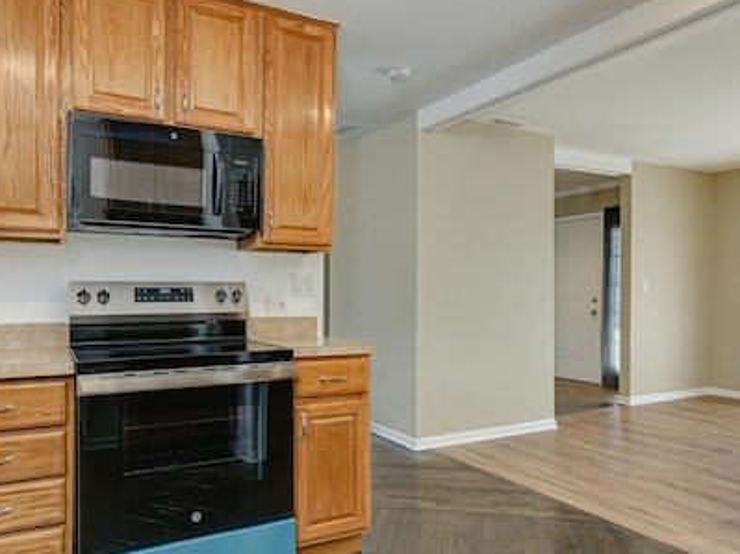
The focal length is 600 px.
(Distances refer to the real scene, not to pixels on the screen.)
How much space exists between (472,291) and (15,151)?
3.29 metres

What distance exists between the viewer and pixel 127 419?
201 cm

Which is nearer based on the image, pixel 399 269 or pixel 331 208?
pixel 331 208

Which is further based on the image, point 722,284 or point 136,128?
point 722,284

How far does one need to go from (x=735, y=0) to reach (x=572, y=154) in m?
3.39

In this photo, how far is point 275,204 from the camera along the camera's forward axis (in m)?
2.71

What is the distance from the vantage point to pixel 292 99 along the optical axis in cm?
279

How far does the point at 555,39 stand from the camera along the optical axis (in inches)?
125

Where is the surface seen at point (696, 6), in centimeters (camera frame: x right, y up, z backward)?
(135, 112, -257)

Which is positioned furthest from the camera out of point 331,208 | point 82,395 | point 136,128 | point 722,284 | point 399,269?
point 722,284

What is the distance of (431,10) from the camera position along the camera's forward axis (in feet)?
9.33

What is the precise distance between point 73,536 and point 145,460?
1.10ft

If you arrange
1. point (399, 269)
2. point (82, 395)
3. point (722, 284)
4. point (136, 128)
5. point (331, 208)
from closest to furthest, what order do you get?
point (82, 395), point (136, 128), point (331, 208), point (399, 269), point (722, 284)

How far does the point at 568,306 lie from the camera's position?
7.96m

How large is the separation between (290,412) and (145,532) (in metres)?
0.67

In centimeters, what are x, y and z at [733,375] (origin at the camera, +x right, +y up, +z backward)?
(394, -107, -663)

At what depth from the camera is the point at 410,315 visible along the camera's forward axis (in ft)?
14.6

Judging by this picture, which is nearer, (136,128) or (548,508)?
(136,128)

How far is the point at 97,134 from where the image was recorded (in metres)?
2.31

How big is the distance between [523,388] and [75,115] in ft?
12.7

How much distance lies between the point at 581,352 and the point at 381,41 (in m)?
5.72

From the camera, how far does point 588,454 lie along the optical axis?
430 cm

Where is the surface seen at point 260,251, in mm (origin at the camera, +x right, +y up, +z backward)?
(-540, 125, -2919)
